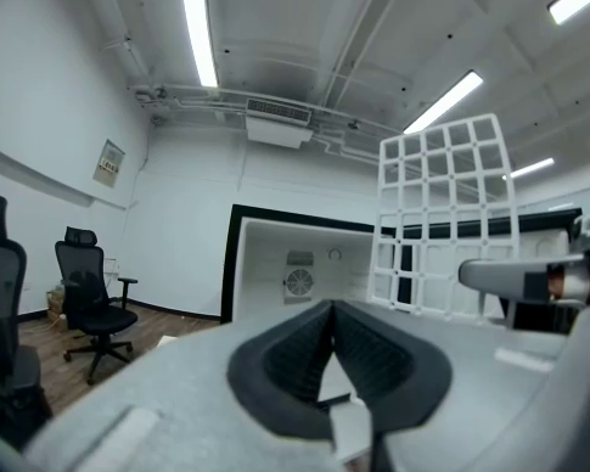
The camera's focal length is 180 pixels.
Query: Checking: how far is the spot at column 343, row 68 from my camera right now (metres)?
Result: about 1.78 meters
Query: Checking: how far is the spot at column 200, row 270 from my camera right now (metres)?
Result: about 2.81 meters
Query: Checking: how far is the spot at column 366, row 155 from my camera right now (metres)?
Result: about 2.68 meters
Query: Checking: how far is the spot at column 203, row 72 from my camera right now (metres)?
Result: about 1.45 meters
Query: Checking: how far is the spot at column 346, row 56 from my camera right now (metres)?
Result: about 1.59 meters
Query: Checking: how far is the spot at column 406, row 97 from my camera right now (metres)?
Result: about 2.12 meters
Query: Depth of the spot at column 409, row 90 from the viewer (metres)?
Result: about 1.97 meters
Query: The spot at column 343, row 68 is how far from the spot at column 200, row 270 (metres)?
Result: about 3.61 meters
